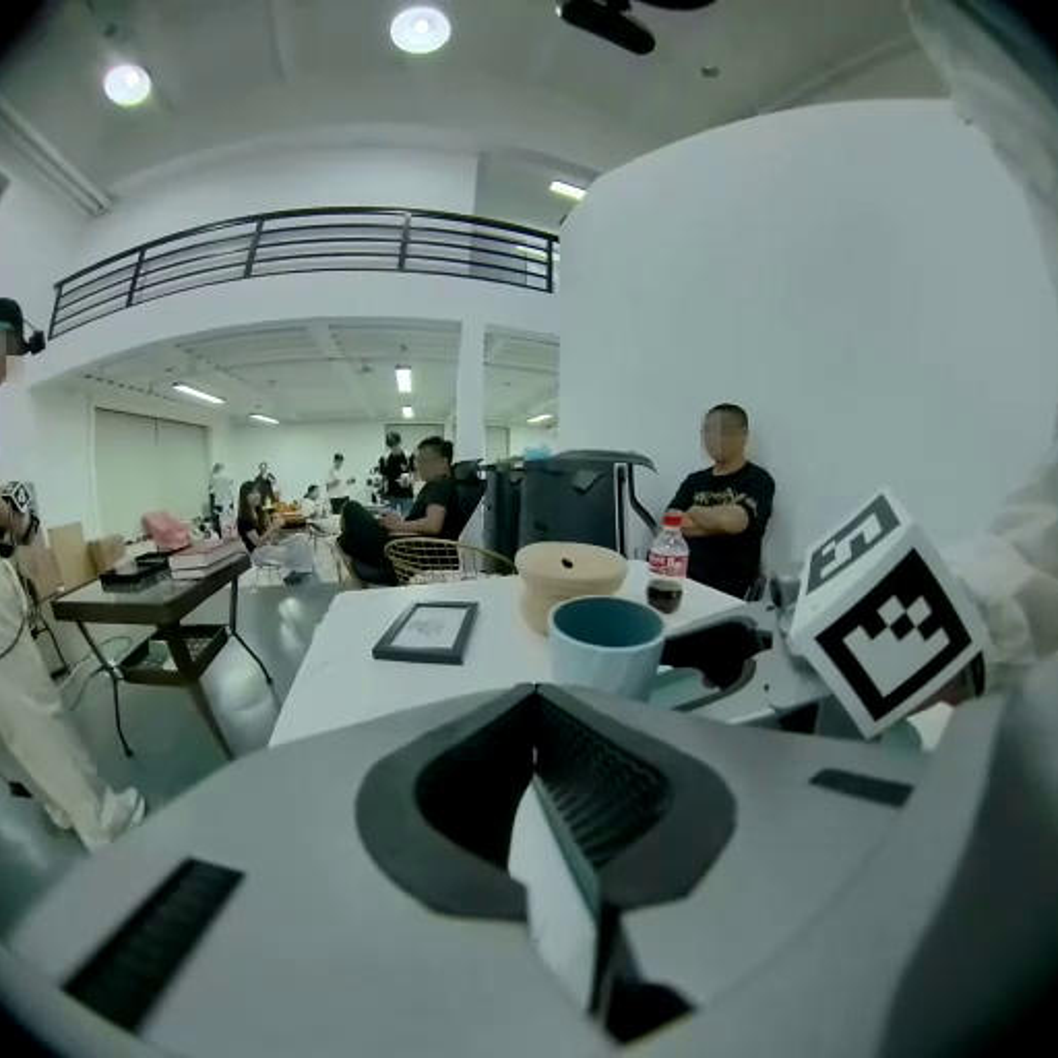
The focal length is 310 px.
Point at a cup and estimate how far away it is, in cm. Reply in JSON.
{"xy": [606, 660], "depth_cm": 17.0}
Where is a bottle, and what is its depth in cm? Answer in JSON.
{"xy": [666, 561], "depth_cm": 46.1}
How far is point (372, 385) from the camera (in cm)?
431.4
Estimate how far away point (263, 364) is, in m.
2.978
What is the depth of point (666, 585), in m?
0.469
